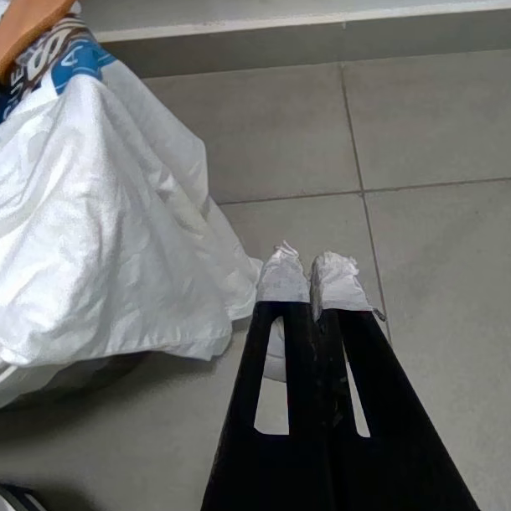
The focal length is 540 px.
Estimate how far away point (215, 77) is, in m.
0.87
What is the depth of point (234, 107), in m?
0.85
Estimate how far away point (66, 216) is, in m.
0.35
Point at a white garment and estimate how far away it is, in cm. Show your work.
Position in the image: (78, 263)
Edges: (12, 109), (58, 365)
Span in the image = √((58 - 12)² + (365 - 109)²) = 260 px
Actual span ≈ 18.0 cm
Distance = focal length · actual span / span in the image = 540 · 18.0 / 260 = 37.4 cm
